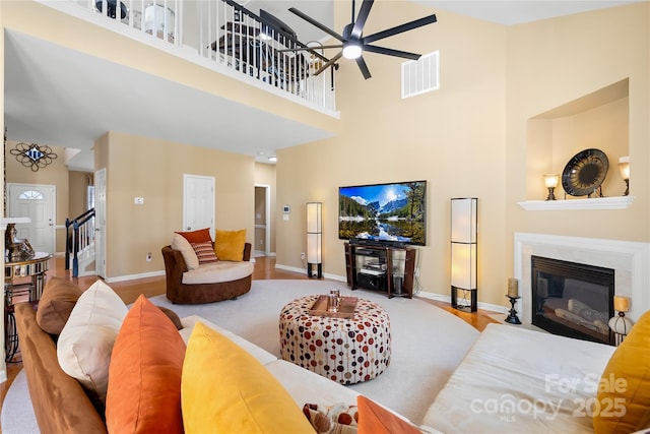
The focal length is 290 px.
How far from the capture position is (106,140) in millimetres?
4914

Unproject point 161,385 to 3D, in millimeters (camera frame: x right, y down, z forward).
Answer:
(-408, 422, 729)

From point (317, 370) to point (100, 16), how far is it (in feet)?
11.4

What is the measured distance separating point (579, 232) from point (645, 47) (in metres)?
1.48

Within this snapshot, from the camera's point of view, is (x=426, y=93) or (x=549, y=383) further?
(x=426, y=93)

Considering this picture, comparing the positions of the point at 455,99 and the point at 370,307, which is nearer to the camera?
the point at 370,307

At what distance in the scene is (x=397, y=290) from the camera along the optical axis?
422 centimetres

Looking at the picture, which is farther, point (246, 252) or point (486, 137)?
point (246, 252)

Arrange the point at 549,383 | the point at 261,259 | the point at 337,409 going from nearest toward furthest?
the point at 337,409 → the point at 549,383 → the point at 261,259

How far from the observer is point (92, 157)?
696cm

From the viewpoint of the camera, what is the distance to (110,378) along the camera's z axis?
0.80m

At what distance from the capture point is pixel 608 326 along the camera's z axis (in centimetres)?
241

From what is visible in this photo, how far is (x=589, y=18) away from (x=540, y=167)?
1.37 metres

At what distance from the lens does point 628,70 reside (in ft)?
7.41

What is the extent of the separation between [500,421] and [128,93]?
13.9 feet

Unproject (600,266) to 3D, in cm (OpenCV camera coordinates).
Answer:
(233, 42, 246)

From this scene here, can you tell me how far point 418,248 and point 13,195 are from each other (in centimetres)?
929

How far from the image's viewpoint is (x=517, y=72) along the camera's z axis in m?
3.29

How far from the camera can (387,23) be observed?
15.1 ft

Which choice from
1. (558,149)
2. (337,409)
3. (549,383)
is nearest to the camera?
(337,409)

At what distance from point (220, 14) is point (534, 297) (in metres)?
6.85

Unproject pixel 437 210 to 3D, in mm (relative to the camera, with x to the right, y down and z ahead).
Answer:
(1560, -85, 4051)

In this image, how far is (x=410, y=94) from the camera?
432cm
